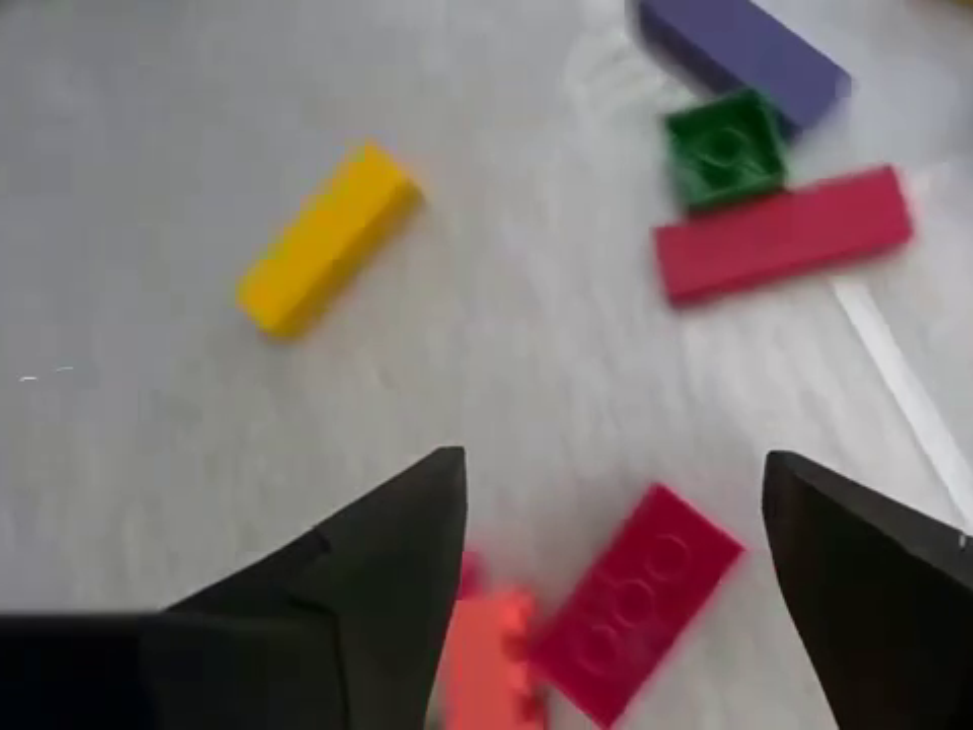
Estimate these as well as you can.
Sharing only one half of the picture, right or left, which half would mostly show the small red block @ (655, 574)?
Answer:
Right.
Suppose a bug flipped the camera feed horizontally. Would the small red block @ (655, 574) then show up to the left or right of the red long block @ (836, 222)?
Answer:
Right.
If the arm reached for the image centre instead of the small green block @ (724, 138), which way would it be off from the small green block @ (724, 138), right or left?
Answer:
Left.
